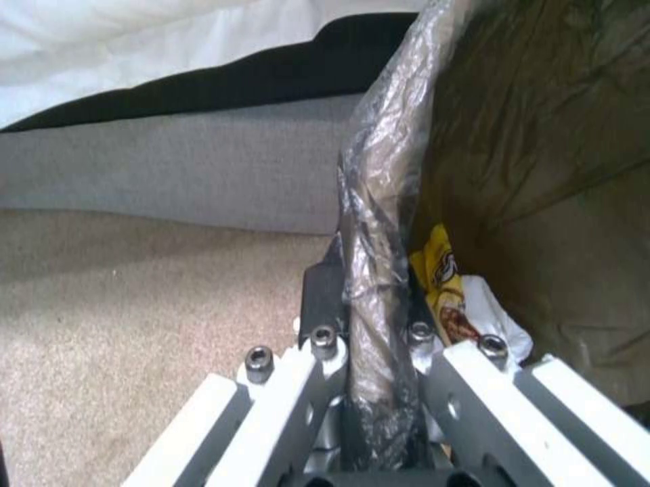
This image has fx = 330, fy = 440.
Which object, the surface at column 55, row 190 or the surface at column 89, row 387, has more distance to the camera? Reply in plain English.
Ranking the surface at column 55, row 190 and the surface at column 89, row 387 by depth, the farther comes out as the surface at column 55, row 190.
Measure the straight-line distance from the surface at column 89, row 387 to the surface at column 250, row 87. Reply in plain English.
The Euclidean distance from the surface at column 89, row 387 to the surface at column 250, row 87 measures 38.0 centimeters.
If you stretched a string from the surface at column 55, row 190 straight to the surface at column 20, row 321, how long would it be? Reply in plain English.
Going straight from the surface at column 55, row 190 to the surface at column 20, row 321 covers 16.2 centimeters.
